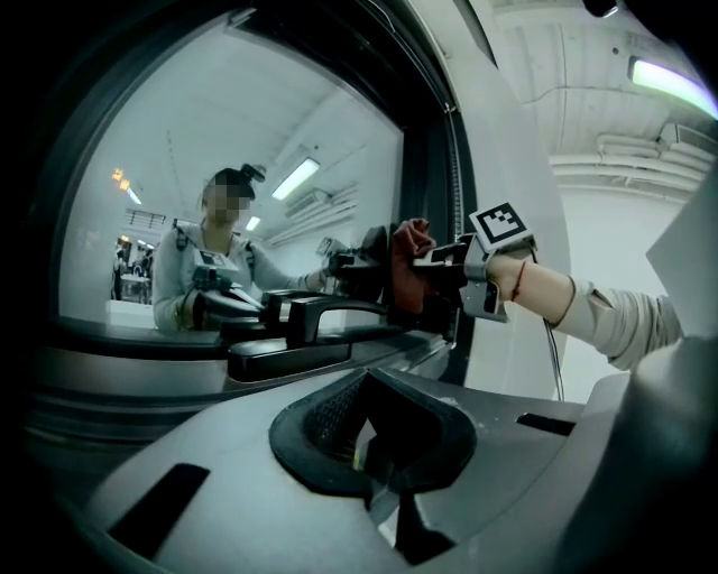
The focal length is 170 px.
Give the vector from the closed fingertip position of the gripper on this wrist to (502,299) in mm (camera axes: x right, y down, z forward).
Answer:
(178, -37, 78)

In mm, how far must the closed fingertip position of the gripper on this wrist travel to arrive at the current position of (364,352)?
92

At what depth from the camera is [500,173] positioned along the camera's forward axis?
1.111 ft

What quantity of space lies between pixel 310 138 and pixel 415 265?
2179 mm

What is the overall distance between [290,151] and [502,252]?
240.1 cm

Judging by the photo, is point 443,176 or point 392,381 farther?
point 443,176

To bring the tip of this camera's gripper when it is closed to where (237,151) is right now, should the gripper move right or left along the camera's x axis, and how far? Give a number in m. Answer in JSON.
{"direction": "left", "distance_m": 1.626}

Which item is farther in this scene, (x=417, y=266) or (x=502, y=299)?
(x=417, y=266)

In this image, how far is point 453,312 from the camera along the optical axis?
1.154ft

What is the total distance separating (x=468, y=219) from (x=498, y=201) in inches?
4.29

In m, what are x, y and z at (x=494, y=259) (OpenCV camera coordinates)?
(0.171, -0.037, 0.187)

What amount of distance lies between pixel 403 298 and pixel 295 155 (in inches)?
93.55

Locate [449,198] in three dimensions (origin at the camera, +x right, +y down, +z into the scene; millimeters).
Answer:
(220, -225, 372)

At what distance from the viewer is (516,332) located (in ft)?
0.995

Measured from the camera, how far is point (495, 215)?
184mm

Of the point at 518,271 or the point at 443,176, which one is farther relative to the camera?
the point at 443,176

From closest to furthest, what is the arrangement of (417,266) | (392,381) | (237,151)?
1. (392,381)
2. (417,266)
3. (237,151)

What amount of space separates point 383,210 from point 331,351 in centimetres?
50.3

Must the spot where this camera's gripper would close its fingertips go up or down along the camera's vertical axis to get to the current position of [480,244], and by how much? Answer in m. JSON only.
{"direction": "up", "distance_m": 0.109}

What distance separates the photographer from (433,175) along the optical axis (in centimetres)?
40.1

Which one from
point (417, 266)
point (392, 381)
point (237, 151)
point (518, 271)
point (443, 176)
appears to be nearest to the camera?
point (392, 381)

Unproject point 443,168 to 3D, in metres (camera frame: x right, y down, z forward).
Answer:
(0.223, -0.327, 0.382)

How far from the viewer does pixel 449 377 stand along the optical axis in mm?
369

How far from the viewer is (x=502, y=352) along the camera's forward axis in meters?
0.319

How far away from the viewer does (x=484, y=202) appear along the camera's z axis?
376 mm

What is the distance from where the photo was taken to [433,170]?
1.318 ft
